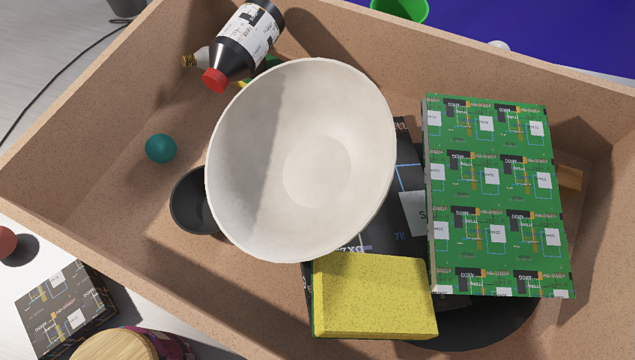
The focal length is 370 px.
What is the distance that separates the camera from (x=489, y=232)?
0.360 metres

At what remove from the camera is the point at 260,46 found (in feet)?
1.493

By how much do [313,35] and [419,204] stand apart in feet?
0.917

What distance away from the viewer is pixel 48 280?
0.420 m

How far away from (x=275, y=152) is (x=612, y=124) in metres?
0.381

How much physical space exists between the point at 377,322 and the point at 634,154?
0.327 m

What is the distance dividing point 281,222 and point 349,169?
0.290 ft

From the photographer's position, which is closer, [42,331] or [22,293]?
[42,331]

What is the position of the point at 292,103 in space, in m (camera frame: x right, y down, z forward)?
(-0.027, -0.083, 0.402)

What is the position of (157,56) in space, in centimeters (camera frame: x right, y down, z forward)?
(-22.0, -16.9, 51.2)

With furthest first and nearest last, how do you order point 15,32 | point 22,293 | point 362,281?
point 15,32, point 22,293, point 362,281

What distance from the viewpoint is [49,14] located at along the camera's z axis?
0.661m

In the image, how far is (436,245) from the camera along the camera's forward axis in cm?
34.8

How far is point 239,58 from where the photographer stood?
0.437m

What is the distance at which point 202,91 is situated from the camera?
563 mm

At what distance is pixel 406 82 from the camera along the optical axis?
51.7cm

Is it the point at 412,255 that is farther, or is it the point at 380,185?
the point at 412,255

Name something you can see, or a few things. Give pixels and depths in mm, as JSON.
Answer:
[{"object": "box", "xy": [66, 310], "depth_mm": 405}, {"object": "bowl", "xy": [300, 160], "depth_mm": 403}, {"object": "ball", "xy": [160, 148], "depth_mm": 480}, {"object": "bottle", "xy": [242, 43], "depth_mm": 438}]
